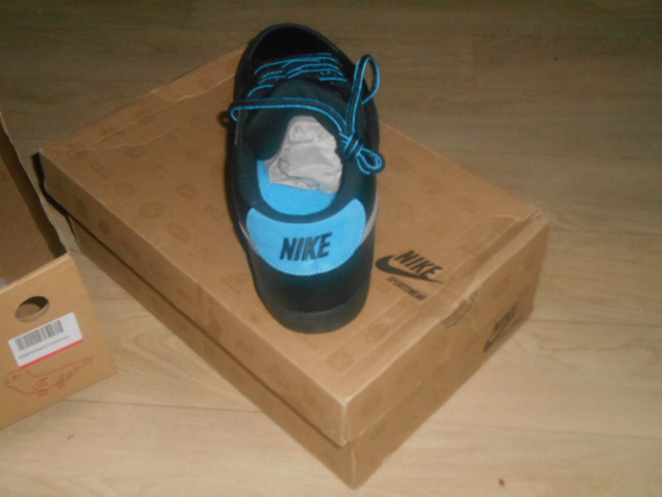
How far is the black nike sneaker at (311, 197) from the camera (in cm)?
64.0
